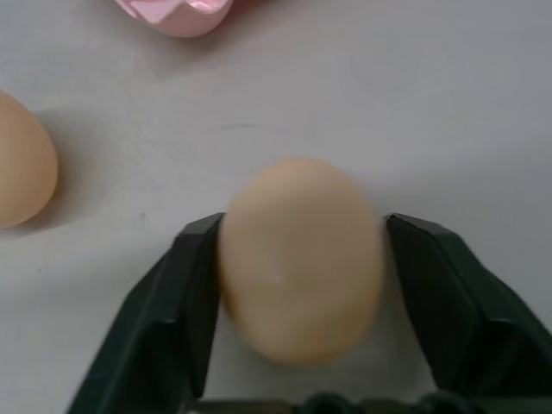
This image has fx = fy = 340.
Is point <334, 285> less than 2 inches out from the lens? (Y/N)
N.
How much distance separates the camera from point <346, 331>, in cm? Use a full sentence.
Point <346, 331> has a depth from the camera of 7.3 centimetres.
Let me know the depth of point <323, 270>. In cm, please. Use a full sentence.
In camera coordinates, point <323, 270> has a depth of 7.4 centimetres.
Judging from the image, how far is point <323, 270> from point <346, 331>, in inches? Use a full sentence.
Measured in 3D, the distance from point <323, 270> to point <346, 331> is 0.5 inches.
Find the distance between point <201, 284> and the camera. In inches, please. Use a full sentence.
Along the camera's viewing axis, point <201, 284> is 2.9 inches out.
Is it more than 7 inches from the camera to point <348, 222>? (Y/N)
N.
